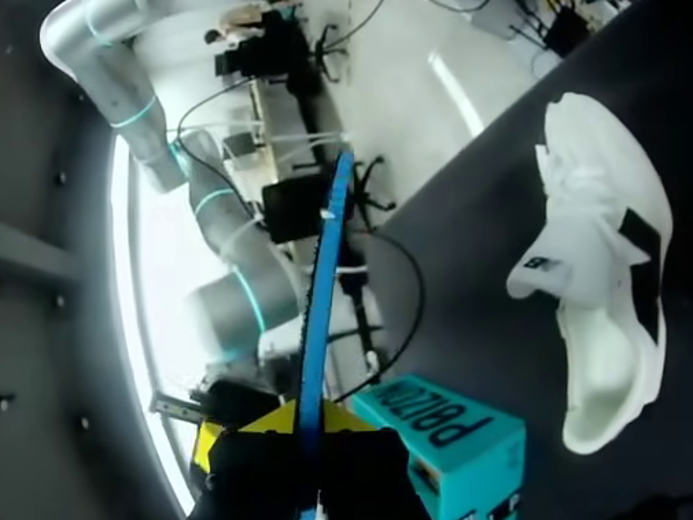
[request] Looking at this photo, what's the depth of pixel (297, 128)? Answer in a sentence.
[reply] The range from the camera to pixel (297, 128) is 3.377 m.
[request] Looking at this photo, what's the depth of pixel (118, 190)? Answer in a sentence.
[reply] The range from the camera to pixel (118, 190) is 2.413 m.
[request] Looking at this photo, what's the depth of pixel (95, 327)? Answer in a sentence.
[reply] The range from the camera to pixel (95, 327) is 2.096 m.
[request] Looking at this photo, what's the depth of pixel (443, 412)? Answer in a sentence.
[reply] The range from the camera to pixel (443, 412) is 0.423 m.
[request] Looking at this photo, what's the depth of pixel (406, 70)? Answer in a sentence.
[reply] The range from the camera to pixel (406, 70) is 1.511 m.
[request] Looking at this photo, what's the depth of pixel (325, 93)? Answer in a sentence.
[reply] The range from the camera to pixel (325, 93) is 2.883 m.
